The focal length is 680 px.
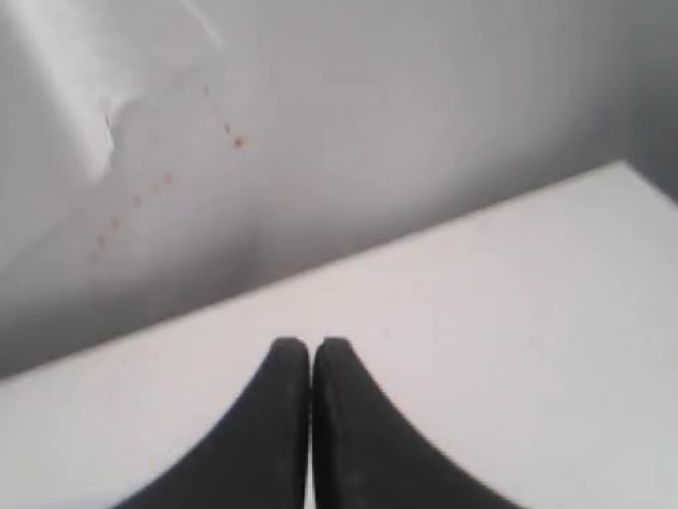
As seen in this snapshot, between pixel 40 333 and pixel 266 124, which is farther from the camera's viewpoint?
pixel 40 333

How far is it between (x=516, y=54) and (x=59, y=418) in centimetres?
55.4

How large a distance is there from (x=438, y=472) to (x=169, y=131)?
2.054ft

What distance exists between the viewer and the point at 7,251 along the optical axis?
69.8 cm

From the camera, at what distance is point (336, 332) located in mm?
609

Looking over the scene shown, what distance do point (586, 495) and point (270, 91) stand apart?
434 mm

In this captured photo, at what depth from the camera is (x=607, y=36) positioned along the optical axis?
2.168ft

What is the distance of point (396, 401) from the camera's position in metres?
0.524

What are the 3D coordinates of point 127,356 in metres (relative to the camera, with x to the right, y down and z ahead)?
(-0.214, 0.103, 0.678)

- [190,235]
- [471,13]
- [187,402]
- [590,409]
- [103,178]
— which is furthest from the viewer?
[190,235]

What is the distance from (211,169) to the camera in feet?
2.250

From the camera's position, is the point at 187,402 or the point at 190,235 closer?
the point at 187,402

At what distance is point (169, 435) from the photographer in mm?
570

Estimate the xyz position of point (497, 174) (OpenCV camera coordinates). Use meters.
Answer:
(0.167, -0.085, 0.727)

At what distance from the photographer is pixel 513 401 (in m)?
0.492

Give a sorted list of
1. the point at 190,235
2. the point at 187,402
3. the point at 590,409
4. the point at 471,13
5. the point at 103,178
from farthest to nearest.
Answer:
the point at 190,235, the point at 103,178, the point at 471,13, the point at 187,402, the point at 590,409

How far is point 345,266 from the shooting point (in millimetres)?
686

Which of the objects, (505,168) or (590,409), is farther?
(505,168)

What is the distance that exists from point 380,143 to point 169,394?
32.0cm

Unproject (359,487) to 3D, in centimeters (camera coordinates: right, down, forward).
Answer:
(0.2, 2.4, 7.0)

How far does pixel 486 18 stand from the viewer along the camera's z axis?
0.638 m

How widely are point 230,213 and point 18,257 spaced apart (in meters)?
0.230

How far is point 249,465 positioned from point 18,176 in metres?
0.655
